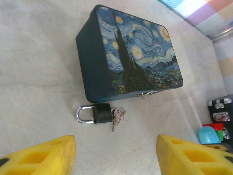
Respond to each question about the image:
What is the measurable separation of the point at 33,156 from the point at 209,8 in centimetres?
74.1

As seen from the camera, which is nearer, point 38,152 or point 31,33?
point 38,152

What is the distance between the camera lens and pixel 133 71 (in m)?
0.202

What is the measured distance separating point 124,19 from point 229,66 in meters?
0.716

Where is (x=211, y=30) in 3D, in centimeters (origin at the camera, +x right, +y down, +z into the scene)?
(46.4, -27.9, 70.5)

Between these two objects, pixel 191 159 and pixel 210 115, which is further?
pixel 210 115

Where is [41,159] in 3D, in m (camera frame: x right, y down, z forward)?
(-0.038, 0.037, 0.072)

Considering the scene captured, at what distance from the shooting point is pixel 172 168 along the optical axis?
0.231 feet

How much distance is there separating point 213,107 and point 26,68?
20.57 inches

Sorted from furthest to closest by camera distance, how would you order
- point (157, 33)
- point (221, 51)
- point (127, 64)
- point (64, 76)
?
point (221, 51) → point (157, 33) → point (64, 76) → point (127, 64)

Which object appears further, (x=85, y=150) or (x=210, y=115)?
(x=210, y=115)

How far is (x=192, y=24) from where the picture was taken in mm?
651

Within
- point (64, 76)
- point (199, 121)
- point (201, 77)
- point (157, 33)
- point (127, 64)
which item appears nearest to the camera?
point (127, 64)

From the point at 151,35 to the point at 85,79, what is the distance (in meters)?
0.138

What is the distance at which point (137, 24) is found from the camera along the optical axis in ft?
0.786

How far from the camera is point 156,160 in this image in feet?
0.927

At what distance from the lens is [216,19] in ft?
2.108

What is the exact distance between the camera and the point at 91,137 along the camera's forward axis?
0.218 m

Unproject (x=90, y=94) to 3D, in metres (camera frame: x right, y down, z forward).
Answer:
(-0.039, 0.011, 0.218)

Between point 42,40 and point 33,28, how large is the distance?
0.070 ft

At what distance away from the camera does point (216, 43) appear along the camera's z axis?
2.462 ft

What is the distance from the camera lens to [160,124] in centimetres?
32.1

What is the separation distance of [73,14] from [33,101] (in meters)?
0.173
